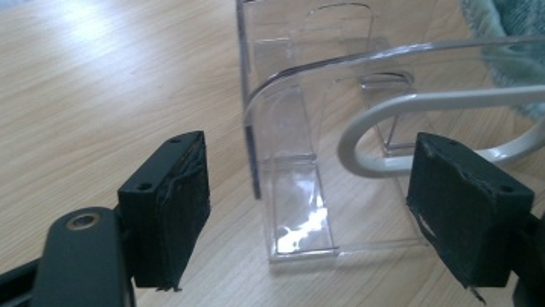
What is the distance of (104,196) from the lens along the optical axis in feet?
0.774

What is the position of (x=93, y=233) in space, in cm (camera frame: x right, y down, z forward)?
(-3.6, 1.6, 6.8)

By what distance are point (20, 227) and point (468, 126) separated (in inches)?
13.25

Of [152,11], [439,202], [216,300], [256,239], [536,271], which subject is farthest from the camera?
[152,11]

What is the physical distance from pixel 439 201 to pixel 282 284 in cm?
13.3

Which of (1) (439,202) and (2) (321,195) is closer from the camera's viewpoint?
(1) (439,202)

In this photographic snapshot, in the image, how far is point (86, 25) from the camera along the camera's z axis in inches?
14.86

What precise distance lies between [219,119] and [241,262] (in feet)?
0.409

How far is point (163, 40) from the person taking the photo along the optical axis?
1.162 feet

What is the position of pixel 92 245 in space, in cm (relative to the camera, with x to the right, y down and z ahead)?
(-3.5, 1.8, 6.5)

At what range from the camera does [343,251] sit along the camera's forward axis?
0.671ft

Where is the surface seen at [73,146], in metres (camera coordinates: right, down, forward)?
(-0.156, -0.005, 0.266)

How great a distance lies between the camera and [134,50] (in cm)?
34.4

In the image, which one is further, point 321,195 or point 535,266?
point 321,195

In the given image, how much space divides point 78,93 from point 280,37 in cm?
20.2

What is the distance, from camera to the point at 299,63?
329mm

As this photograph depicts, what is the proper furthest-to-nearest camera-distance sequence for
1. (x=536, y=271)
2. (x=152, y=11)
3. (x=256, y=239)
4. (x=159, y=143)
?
(x=152, y=11), (x=159, y=143), (x=256, y=239), (x=536, y=271)

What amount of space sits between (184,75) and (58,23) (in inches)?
7.15

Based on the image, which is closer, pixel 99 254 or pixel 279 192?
pixel 99 254

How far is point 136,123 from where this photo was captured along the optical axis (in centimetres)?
28.0

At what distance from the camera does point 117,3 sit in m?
0.405

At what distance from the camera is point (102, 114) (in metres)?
0.288

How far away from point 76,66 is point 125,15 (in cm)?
9.5
